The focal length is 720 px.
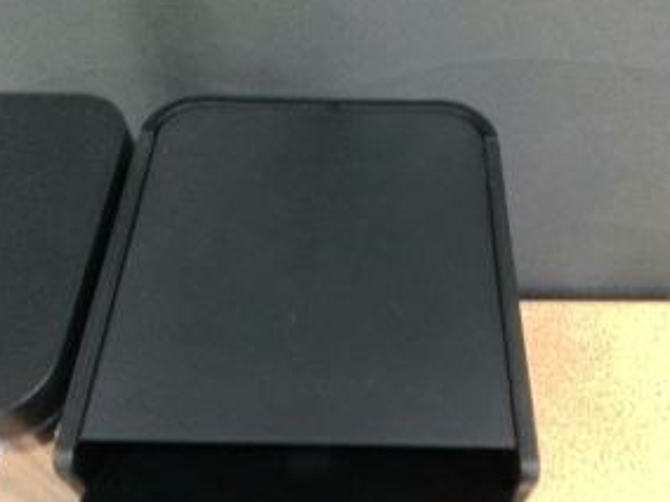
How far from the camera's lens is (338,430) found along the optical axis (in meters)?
0.182

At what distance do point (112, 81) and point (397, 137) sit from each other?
0.799ft

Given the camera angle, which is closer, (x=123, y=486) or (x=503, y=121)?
(x=123, y=486)

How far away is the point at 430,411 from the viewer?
0.603ft

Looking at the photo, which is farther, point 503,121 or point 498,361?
point 503,121

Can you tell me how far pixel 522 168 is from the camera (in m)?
0.477

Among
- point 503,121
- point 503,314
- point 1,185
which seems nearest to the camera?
point 503,314

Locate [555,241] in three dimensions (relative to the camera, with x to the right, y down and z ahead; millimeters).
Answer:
(163, -7, 528)

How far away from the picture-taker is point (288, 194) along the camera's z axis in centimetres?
22.5

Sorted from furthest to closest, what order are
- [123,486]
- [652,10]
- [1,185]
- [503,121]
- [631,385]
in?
[631,385] → [503,121] → [652,10] → [1,185] → [123,486]

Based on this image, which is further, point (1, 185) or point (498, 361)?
point (1, 185)

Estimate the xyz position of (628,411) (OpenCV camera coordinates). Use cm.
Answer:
(20.3, 11.1, 49.7)

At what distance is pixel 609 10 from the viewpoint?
392 millimetres

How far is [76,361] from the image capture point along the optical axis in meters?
0.196

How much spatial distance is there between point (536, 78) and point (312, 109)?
0.743ft

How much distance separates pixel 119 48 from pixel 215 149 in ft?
0.662

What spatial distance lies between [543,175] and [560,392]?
0.154 m

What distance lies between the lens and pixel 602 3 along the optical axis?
389mm

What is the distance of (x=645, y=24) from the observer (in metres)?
0.396

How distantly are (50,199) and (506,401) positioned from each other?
147 millimetres

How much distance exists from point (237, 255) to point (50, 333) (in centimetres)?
5.4

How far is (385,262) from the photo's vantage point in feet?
0.690

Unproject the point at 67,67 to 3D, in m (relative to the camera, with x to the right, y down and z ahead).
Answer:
(-0.151, -0.104, 0.416)
